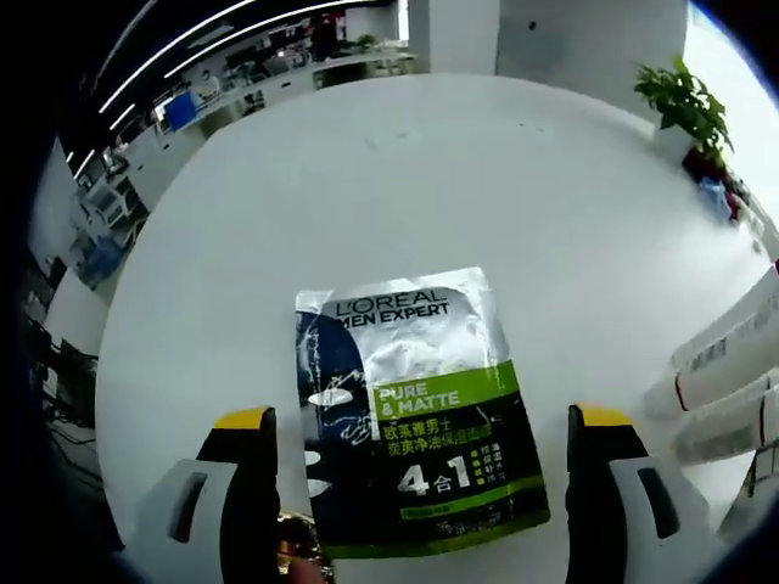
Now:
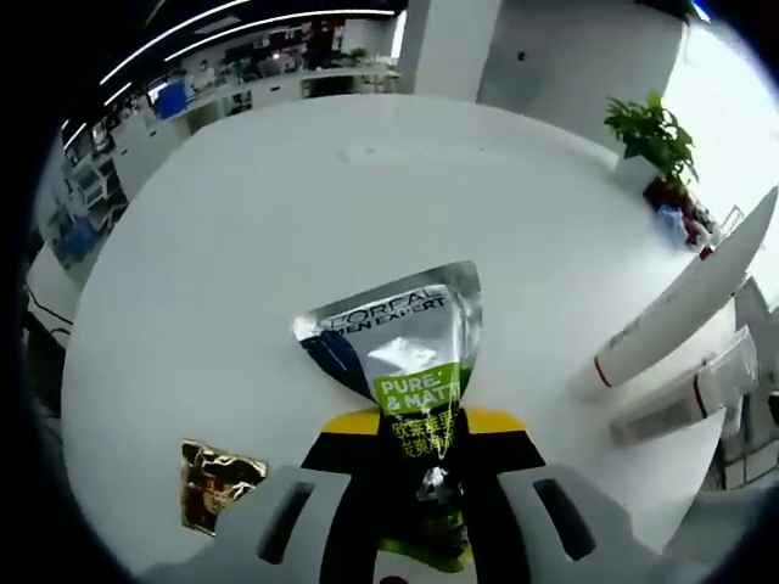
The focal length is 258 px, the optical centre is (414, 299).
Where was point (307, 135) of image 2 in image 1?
[326, 126]
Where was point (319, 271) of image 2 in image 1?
[360, 290]
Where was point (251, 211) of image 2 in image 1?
[272, 219]
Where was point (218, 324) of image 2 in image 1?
[247, 363]
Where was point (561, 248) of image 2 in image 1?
[624, 237]
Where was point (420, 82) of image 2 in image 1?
[435, 61]
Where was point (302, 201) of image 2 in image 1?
[330, 201]
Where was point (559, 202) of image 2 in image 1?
[611, 181]
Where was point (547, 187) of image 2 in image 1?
[595, 164]
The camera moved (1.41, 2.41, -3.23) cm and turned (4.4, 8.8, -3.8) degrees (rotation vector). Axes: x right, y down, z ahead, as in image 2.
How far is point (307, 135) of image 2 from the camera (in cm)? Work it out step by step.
Match in image 1: (326, 126)
Lens distortion: too large to triangulate
Estimated depth ≈ 35.7 cm
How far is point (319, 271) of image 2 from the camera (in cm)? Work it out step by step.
Match in image 1: (360, 290)
Lens distortion: small
Corrected for the turn = (360, 290) rotated by (-4.4, -8.8, 3.8) degrees = (317, 305)
Disparity in y = 305 − 271 = 34 px
Pixels from centre = 305 − 299 = 6 px
Depth = (focal length × move down − pixels from centre × move ahead) / disparity = (258 × 2.41 − 6 × (-3.23)) / 34 = (621.78 − (-19.38)) / 34 = 641.16 / 34 = 18.9 cm
